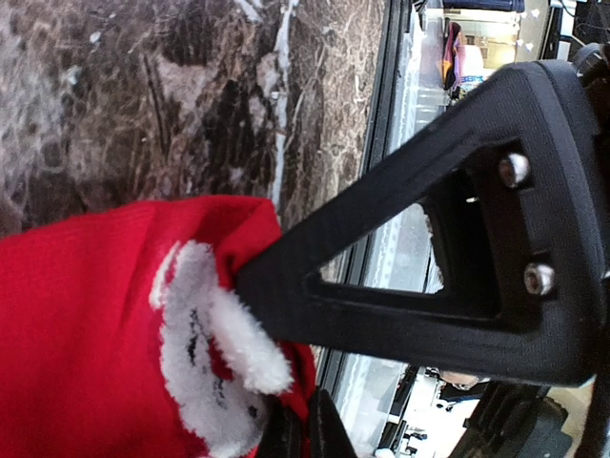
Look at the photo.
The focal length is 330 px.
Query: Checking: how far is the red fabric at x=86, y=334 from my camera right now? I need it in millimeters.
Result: Roughly 49 mm.
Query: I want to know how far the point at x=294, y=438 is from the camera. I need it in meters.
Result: Roughly 0.065 m.
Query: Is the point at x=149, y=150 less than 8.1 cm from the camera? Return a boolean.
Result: True
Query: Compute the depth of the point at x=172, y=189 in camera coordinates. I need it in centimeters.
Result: Roughly 6.9 cm.
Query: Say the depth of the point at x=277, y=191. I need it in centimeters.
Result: Roughly 10.8 cm.
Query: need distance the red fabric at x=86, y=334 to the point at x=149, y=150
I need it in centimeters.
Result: Roughly 3.8 cm.
